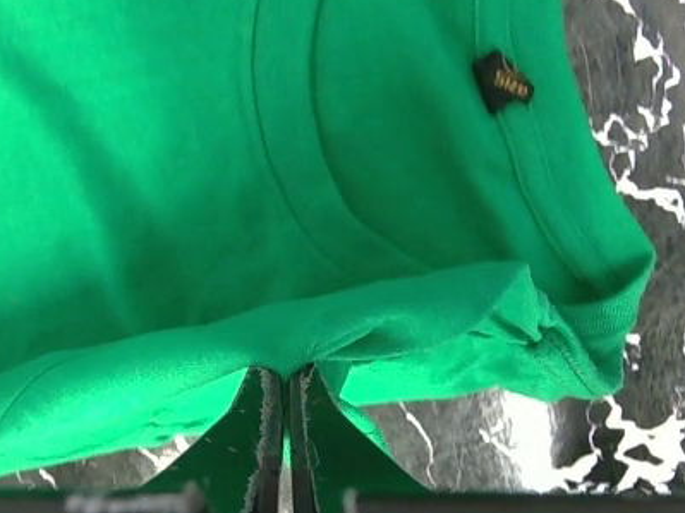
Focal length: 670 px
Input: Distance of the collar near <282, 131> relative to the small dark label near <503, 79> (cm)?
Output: 7.0
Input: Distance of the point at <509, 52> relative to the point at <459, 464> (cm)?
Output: 17.5
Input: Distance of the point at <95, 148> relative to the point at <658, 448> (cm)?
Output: 25.2
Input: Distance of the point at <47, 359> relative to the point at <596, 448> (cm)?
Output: 23.0
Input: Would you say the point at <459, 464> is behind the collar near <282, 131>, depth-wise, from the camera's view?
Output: yes
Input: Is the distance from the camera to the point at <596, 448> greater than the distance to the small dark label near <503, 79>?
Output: yes
